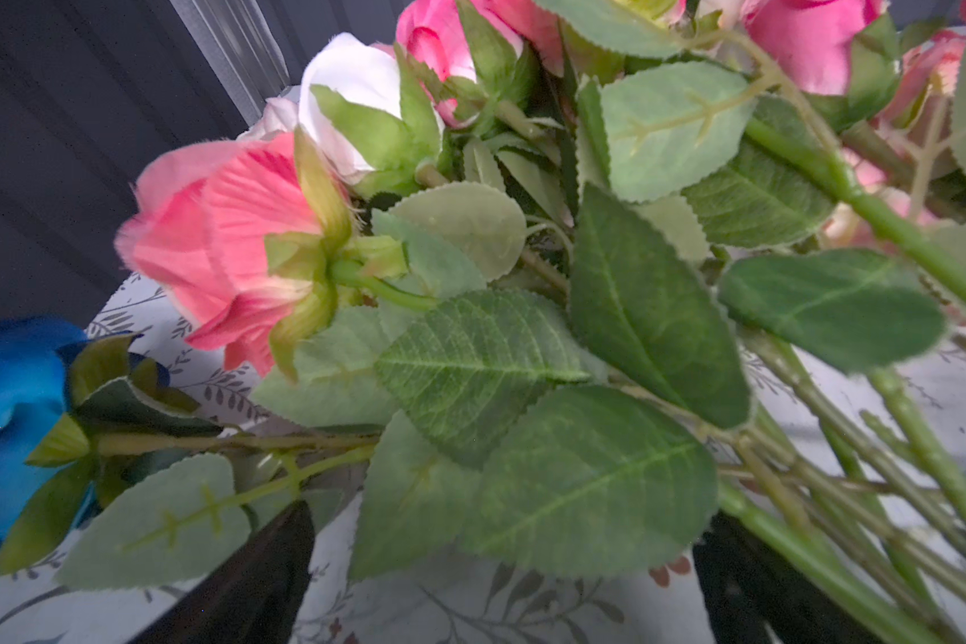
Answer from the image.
[INFO] Euclidean distance to the stem at (115, 442) from fingertips (centimetres): 13
